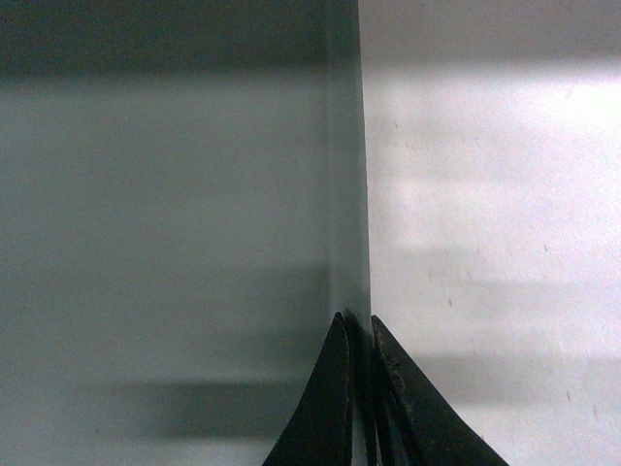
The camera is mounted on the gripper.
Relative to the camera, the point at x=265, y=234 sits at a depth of 12 cm.
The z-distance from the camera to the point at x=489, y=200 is 12 cm.
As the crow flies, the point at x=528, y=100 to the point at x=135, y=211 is 14 cm.
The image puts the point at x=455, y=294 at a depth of 11 cm.
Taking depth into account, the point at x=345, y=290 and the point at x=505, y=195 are 6 cm apart.
